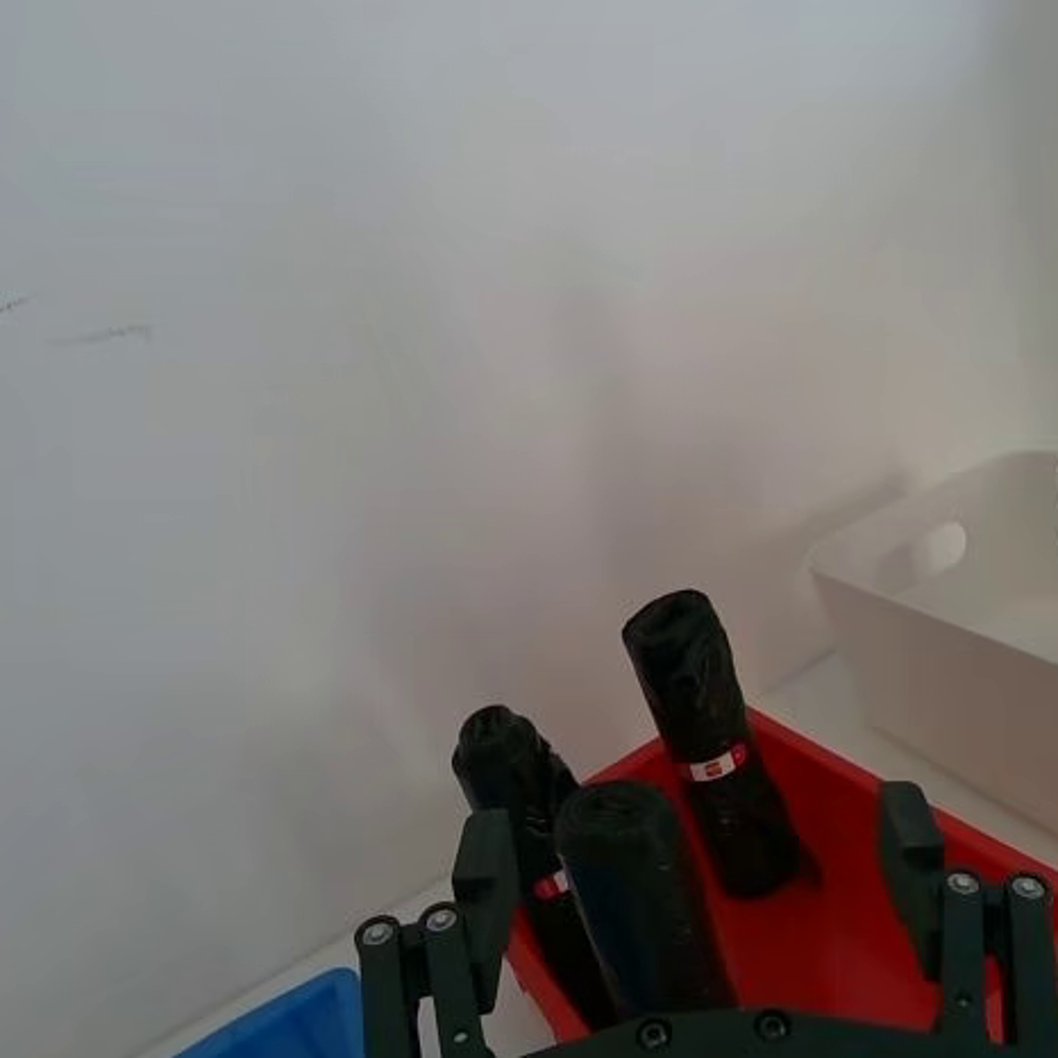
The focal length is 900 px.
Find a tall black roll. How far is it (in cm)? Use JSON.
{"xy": [677, 641], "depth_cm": 39.3}
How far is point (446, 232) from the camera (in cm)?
48.1
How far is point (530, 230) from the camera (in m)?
0.502
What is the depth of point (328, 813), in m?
0.504
